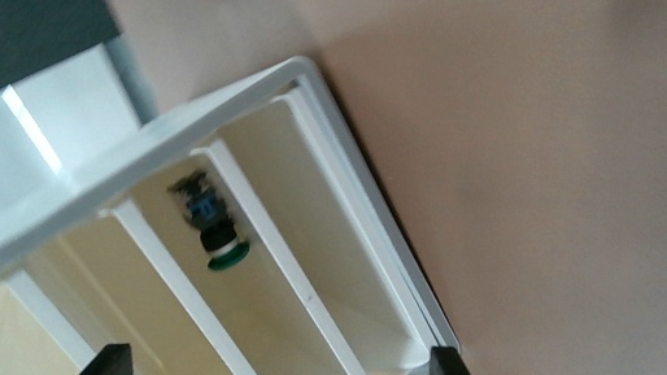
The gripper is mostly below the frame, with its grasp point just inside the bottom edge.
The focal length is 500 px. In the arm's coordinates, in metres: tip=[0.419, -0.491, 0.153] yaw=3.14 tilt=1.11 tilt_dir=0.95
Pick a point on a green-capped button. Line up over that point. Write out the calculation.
Green-capped button: pixel (213, 225)
Going straight down, the gripper lands at: (554, 134)
Error right in the picture: about -0.178 m
Error up in the picture: about -0.172 m
Picture right, in the arm's axes = (cos(yaw), sin(yaw)) = (cos(3.14), sin(3.14)) = (-1.000, 0.002)
Picture up, in the arm's axes = (-sin(yaw), cos(yaw)) = (-0.002, -1.000)
Move = error right * picture right + error up * picture up = -0.178 * (-1.000, 0.002) + (-0.172) * (-0.002, -1.000) = (0.178, 0.172) m
New position = tip + move = (0.419, -0.491) + (0.178, 0.172) = (0.597, -0.319) m
Distance to move = sqrt(0.178^2 + 0.172^2) = 0.248 m
Lined up already (within 0.02 m)? 0.248 >= 0.02, so no
